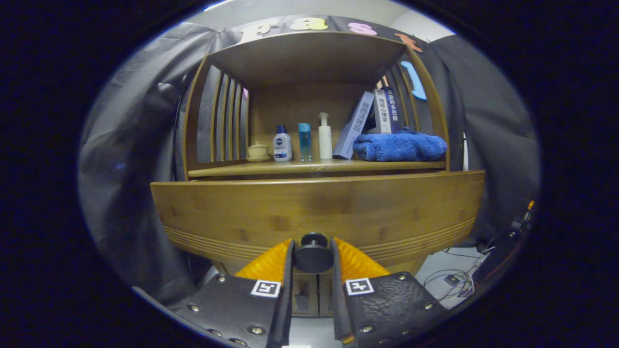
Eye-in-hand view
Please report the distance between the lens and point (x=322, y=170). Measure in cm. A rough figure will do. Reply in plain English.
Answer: Along the camera's viewing axis, point (x=322, y=170) is 25 cm out.
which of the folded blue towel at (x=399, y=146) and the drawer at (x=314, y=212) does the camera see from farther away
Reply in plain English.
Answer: From the camera's viewpoint, the farther of the folded blue towel at (x=399, y=146) and the drawer at (x=314, y=212) is the folded blue towel.
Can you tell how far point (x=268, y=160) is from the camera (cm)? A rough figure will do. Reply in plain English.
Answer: Relative to the camera, point (x=268, y=160) sits at a depth of 56 cm.
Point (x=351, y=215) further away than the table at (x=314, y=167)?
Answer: no
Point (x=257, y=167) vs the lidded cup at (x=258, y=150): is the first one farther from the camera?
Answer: no
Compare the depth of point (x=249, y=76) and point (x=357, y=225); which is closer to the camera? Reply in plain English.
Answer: The nearer to the camera, of point (x=249, y=76) and point (x=357, y=225), is point (x=357, y=225).
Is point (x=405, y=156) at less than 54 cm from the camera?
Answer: yes
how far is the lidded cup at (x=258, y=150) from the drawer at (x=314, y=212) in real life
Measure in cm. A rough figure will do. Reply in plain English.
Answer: The 3D distance between the drawer at (x=314, y=212) and the lidded cup at (x=258, y=150) comes to 42 cm.
